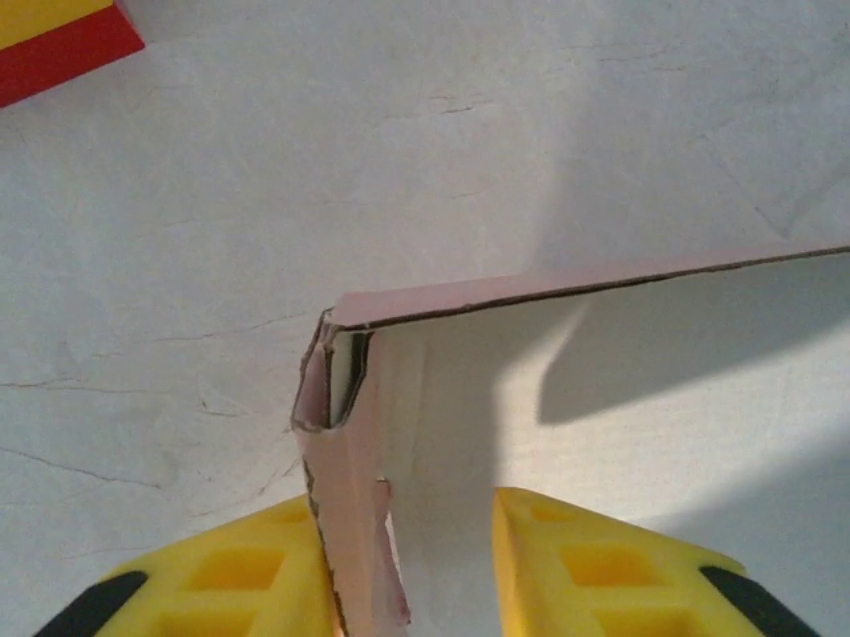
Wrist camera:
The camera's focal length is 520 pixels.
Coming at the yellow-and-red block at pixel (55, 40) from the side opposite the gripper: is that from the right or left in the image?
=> left
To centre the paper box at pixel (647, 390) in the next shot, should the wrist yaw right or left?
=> right
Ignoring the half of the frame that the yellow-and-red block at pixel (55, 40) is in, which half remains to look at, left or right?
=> right
